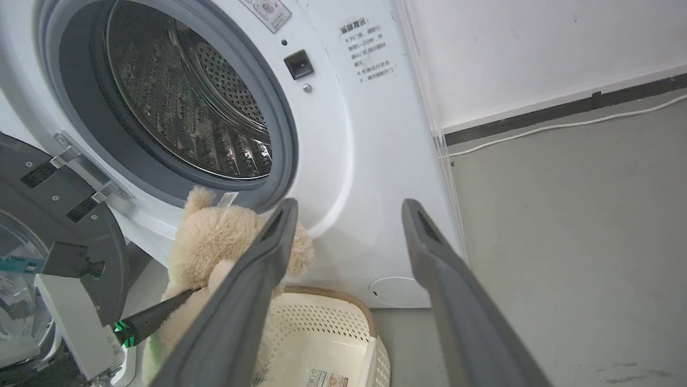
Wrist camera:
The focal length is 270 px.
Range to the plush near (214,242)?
286 millimetres
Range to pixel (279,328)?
560 millimetres
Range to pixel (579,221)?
500 millimetres
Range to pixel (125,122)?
426 millimetres
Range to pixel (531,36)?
601 millimetres
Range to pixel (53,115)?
362 millimetres
